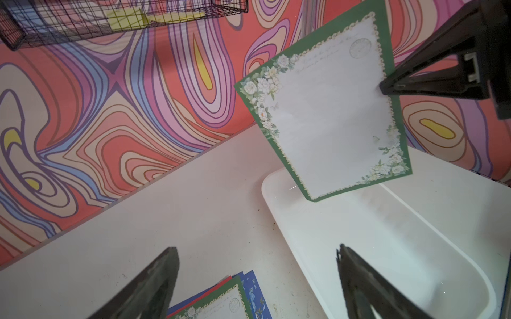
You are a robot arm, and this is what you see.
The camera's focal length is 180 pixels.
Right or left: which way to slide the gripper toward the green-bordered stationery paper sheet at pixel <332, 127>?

right

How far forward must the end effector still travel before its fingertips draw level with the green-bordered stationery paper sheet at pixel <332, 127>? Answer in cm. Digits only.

17.6

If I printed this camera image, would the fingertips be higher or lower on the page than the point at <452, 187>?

lower

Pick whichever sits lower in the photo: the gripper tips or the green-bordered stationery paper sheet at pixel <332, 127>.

the gripper tips

